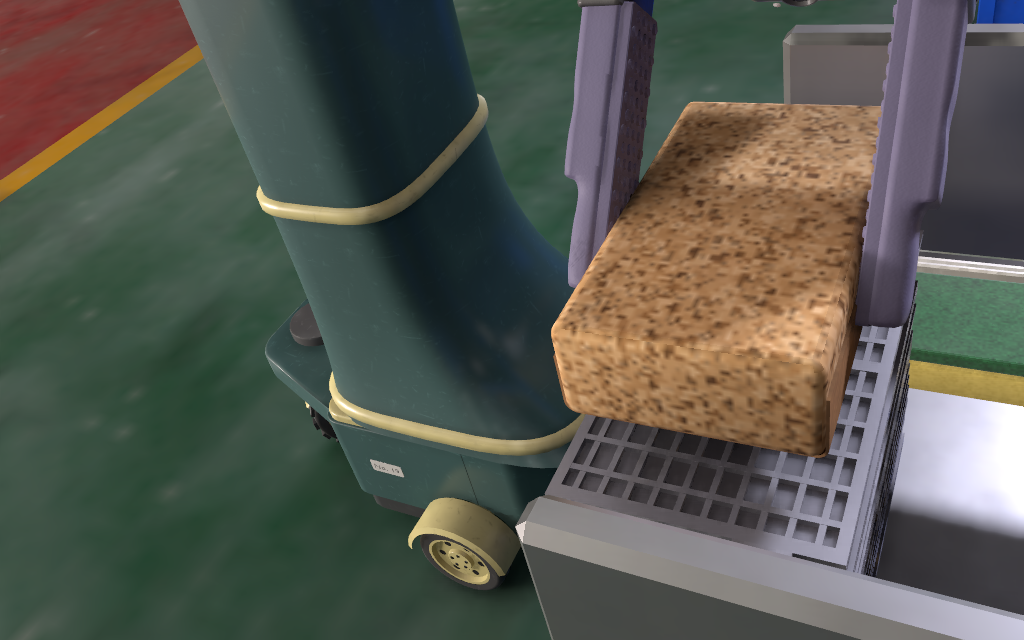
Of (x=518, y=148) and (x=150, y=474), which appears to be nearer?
(x=150, y=474)

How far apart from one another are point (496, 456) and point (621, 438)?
878 millimetres

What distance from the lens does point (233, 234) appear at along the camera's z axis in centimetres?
218.7

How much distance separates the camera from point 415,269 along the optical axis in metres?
1.055

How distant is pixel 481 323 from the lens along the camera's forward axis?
1.119 meters

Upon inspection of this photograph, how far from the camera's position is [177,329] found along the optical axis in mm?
1928

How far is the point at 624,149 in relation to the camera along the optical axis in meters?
0.240

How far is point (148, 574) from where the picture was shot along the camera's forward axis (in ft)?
4.681

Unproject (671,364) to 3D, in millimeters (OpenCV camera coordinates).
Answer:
(35, 10, 201)

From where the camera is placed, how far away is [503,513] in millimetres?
1209

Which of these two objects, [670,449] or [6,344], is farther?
[6,344]

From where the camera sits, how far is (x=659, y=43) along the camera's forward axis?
8.246 ft

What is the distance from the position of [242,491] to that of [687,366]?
56.56 inches

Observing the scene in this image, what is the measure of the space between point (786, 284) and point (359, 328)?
95.5 centimetres

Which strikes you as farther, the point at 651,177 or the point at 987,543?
the point at 987,543

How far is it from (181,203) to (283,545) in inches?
49.29

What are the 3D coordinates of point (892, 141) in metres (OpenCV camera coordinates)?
(0.086, -0.040, 0.207)

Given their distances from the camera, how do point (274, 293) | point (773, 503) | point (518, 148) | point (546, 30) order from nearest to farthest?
point (773, 503), point (274, 293), point (518, 148), point (546, 30)

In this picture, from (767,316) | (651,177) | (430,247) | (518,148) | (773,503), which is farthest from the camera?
(518,148)

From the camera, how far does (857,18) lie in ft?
7.826

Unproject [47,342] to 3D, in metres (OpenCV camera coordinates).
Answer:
(-1.006, 0.049, 1.991)

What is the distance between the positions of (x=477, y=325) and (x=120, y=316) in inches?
47.68
